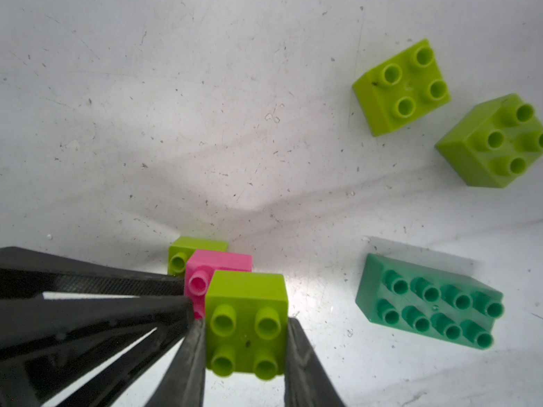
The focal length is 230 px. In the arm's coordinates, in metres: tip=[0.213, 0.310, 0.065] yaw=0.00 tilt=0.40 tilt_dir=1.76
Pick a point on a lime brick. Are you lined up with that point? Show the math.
Lime brick: at (247, 315)
Where the gripper would land: (249, 331)
Error right in the image ~ 0.000 m
Error up in the image ~ 0.011 m
Image right, in the arm's axes = (cos(yaw), sin(yaw)) = (cos(0.00), sin(0.00)) = (1.000, 0.000)
Image up, in the arm's axes = (-sin(yaw), cos(yaw)) = (0.000, 1.000)
Move = error right * image right + error up * image up = 0.000 * (1.000, 0.000) + 0.011 * (0.000, 1.000) = (0.000, 0.011) m
New position = tip + move = (0.213, 0.310) + (0.000, 0.011) = (0.213, 0.321) m
Distance to move = sqrt(0.000**2 + 0.011**2) = 0.011 m
Lined up (within 0.02 m)? 0.011 < 0.02, so yes
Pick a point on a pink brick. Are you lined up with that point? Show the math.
Pink brick: at (217, 265)
Where the gripper would land: (249, 331)
Error right in the image ~ -0.017 m
Error up in the image ~ 0.019 m
Image right, in the arm's axes = (cos(yaw), sin(yaw)) = (cos(0.00), sin(0.00)) = (1.000, 0.000)
Image up, in the arm's axes = (-sin(yaw), cos(yaw)) = (0.000, 1.000)
Move = error right * image right + error up * image up = -0.017 * (1.000, 0.000) + 0.019 * (0.000, 1.000) = (-0.017, 0.019) m
New position = tip + move = (0.213, 0.310) + (-0.017, 0.019) = (0.196, 0.329) m
Distance to move = sqrt((-0.017)**2 + 0.019**2) = 0.025 m
Lined up (within 0.02 m)? 0.025 >= 0.02, so no
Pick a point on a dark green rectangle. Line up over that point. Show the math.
Dark green rectangle: at (427, 300)
Where the gripper would land: (249, 331)
Error right in the image ~ 0.090 m
Error up in the image ~ 0.000 m
Image right, in the arm's axes = (cos(yaw), sin(yaw)) = (cos(0.00), sin(0.00)) = (1.000, 0.000)
Image up, in the arm's axes = (-sin(yaw), cos(yaw)) = (0.000, 1.000)
Move = error right * image right + error up * image up = 0.090 * (1.000, 0.000) + 0.000 * (0.000, 1.000) = (0.090, 0.000) m
New position = tip + move = (0.213, 0.310) + (0.090, 0.000) = (0.303, 0.310) m
Distance to move = sqrt(0.090**2 + 0.000**2) = 0.090 m
Lined up already (within 0.02 m)? 0.090 >= 0.02, so no
